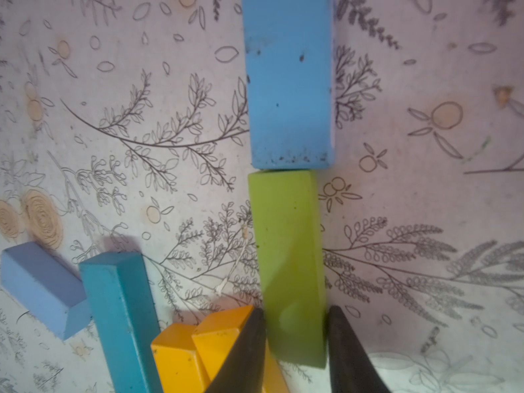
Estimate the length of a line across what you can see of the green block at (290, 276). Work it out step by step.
Real size ~ 7.1 cm
Endpoints: (281, 171), (299, 364)
Size in the image = sqrt((299 - 281)**2 + (364 - 171)**2) = 194 px
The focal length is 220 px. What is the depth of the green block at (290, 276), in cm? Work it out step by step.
Distance = focal length * real size / size in the image = 220 * 7.1 / 194 = 8.1 cm
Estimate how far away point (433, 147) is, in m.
0.07
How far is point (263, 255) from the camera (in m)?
0.09
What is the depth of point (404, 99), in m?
0.07
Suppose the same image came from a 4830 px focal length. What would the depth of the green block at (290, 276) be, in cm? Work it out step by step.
Distance = focal length * real size / size in the image = 4830 * 7.1 / 194 = 176.8 cm
